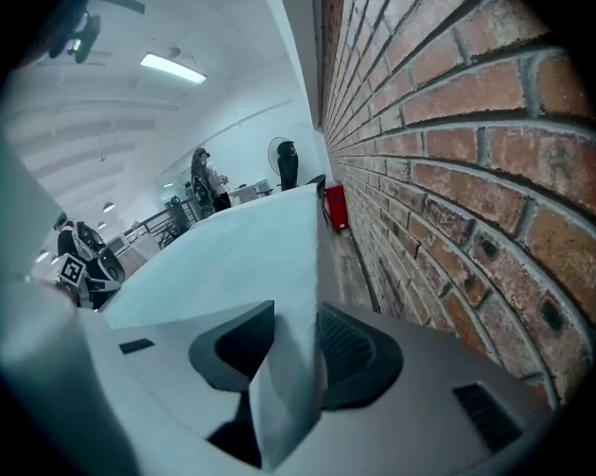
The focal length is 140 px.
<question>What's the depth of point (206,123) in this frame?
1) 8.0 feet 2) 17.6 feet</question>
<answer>1</answer>
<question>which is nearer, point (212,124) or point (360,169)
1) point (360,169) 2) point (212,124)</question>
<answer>1</answer>
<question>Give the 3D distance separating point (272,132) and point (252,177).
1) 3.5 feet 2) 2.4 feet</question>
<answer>1</answer>
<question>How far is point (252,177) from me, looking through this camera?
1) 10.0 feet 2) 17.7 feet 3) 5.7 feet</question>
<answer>1</answer>
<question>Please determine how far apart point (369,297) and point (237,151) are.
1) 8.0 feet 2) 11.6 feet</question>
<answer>2</answer>
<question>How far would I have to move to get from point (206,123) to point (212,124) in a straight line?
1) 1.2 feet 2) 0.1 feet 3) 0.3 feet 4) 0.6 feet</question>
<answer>4</answer>
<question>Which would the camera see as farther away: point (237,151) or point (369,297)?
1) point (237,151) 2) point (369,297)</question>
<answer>1</answer>
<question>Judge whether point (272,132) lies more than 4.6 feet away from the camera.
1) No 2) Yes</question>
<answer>2</answer>
